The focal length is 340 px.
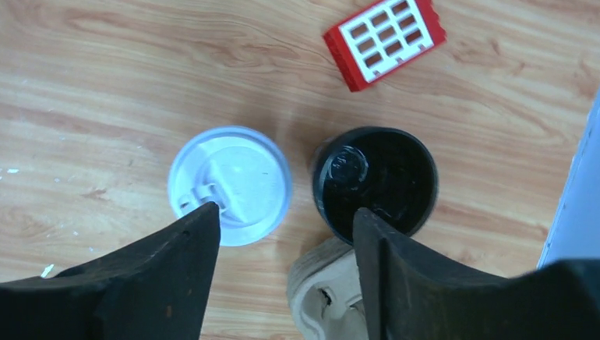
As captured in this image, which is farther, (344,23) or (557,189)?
(557,189)

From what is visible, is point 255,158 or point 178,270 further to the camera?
point 255,158

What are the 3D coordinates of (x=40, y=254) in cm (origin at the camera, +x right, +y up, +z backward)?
(-25.5, -8.3, -32.4)

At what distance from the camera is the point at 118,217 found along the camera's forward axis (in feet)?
1.079

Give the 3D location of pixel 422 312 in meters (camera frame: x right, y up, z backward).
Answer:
(0.024, -0.027, -0.064)

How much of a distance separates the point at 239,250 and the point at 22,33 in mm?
280

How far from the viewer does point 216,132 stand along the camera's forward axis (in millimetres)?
234

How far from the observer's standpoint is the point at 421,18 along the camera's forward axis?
305 millimetres

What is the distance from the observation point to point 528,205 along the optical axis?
39.3 cm

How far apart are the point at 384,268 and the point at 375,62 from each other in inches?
9.89

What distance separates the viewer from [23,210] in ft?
1.035

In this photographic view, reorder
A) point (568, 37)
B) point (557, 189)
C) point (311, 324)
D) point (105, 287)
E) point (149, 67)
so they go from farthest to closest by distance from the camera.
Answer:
point (557, 189)
point (568, 37)
point (149, 67)
point (311, 324)
point (105, 287)

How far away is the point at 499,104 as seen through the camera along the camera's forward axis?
14.40 inches

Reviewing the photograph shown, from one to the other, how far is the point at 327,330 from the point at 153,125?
9.83 inches

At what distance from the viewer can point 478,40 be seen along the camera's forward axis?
13.79 inches

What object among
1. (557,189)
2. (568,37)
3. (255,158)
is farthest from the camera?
(557,189)

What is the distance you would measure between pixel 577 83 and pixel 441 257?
41.9 centimetres

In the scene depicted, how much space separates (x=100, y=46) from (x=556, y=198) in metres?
0.520

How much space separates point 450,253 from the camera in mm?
389

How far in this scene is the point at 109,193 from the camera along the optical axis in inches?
12.76

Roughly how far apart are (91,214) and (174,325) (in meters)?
0.282

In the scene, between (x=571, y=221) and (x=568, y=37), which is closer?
(x=568, y=37)

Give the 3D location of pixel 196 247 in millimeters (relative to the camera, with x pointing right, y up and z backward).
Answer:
(-36, -27, -117)
